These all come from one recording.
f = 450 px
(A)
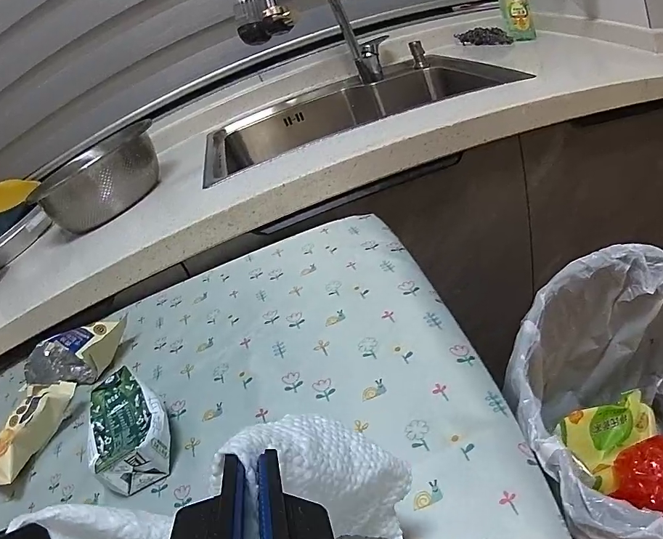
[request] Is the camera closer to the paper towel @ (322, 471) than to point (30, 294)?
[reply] Yes.
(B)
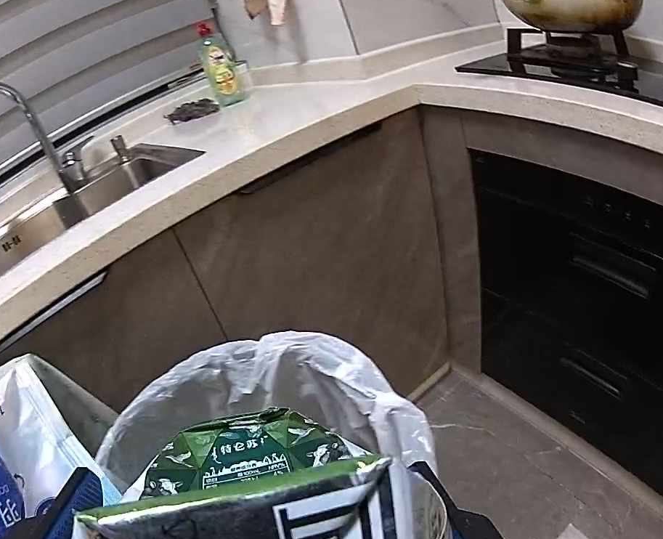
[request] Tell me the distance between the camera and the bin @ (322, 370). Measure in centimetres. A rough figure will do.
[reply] It's 32 centimeters away.
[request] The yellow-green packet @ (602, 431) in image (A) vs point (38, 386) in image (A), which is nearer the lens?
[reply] Going with the yellow-green packet @ (602, 431) in image (A).
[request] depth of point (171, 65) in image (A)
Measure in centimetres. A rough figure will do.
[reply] It's roughly 97 centimeters from the lens.
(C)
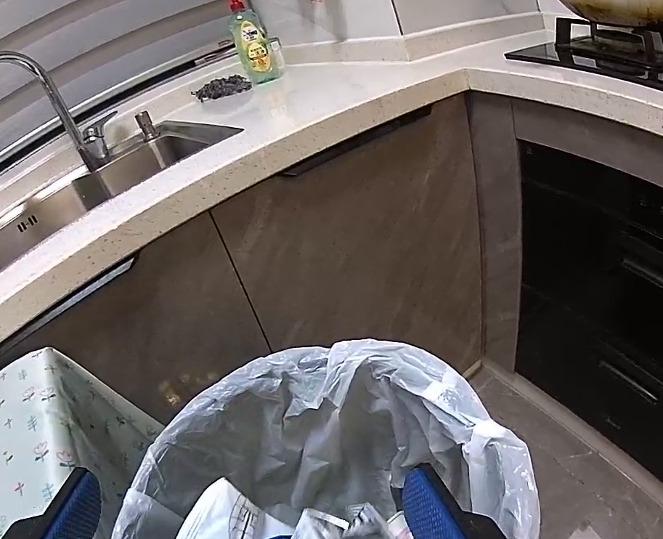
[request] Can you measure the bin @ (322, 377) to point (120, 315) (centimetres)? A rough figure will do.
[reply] It comes to 34 centimeters.
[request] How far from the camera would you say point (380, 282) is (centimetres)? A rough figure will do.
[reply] 78 centimeters, roughly.
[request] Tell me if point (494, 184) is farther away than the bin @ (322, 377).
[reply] Yes.
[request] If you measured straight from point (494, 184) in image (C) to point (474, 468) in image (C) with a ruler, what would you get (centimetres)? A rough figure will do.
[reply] They're about 69 centimeters apart.
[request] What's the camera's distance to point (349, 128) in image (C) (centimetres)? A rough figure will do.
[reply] Somewhere near 61 centimeters.
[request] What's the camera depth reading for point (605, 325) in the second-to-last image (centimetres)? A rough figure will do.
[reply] Roughly 71 centimeters from the viewpoint.
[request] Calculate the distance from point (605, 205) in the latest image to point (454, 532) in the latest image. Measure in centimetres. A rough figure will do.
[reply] Just about 71 centimeters.
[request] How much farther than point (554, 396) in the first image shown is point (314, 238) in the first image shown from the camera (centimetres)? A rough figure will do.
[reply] About 12 centimeters further away.
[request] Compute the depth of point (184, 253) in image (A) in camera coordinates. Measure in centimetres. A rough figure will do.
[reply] Around 56 centimeters.
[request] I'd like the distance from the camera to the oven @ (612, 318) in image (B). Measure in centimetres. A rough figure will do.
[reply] 69 centimeters or so.
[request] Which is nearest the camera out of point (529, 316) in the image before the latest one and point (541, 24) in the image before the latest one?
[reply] Point (541, 24) in the image before the latest one.
